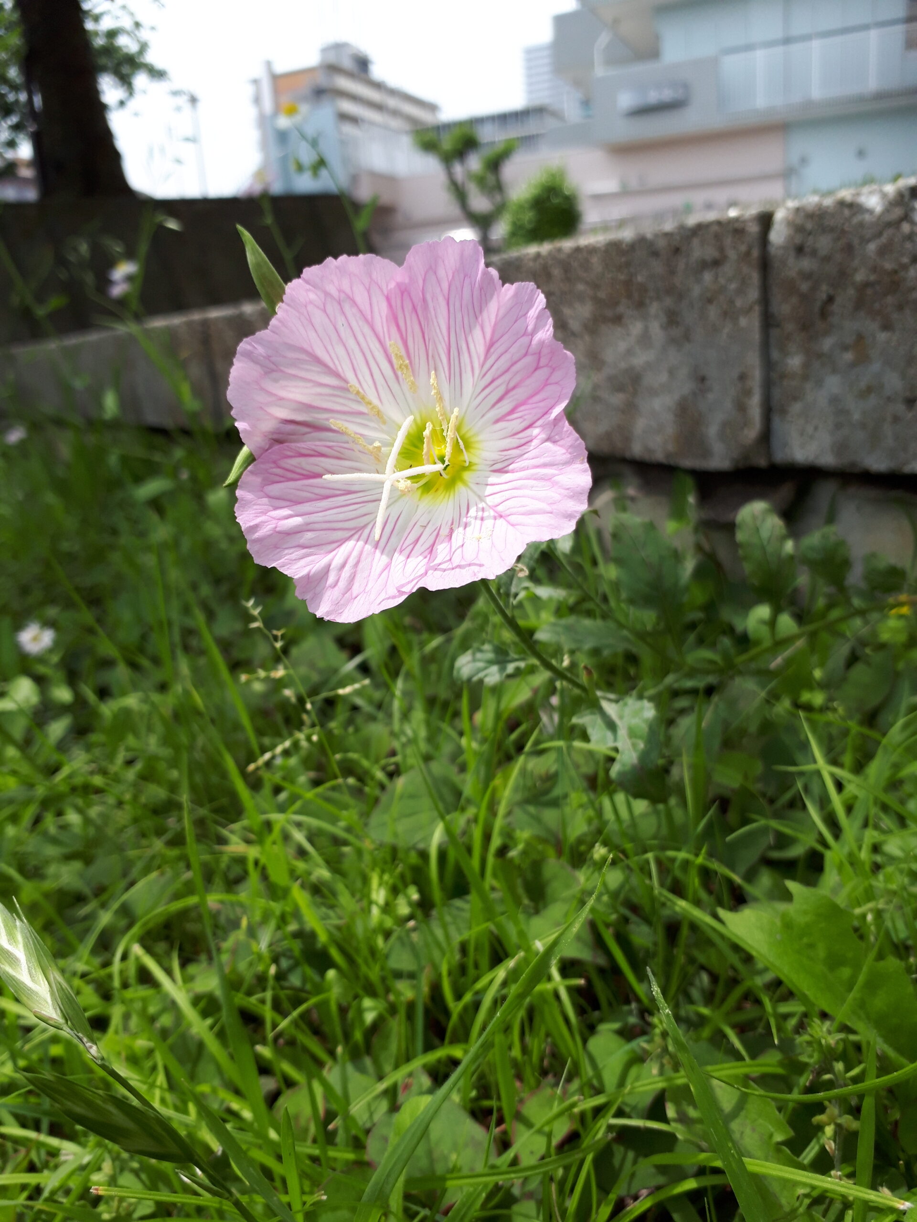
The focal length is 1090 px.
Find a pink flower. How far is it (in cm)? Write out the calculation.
Position in the image: (405, 429)
Edges: (298, 594), (496, 275)
Span in the image = √((496 - 298)² + (594 - 275)²) = 375 px
True span ≈ 5.0 cm
Distance from the camera = focal length × true span / span in the image = 1090 × 5.0 / 375 = 14.5 cm
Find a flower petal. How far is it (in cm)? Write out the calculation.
Position in the image: (321, 357)
Edges: (252, 450), (391, 264)
Span in the image = √((391 - 252)² + (450 - 264)²) = 232 px
True span ≈ 3.1 cm
Distance from the camera = focal length × true span / span in the image = 1090 × 3.1 / 232 = 14.6 cm
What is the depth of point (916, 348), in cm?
19.7
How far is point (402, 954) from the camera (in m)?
0.17
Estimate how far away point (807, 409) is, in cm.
21.8
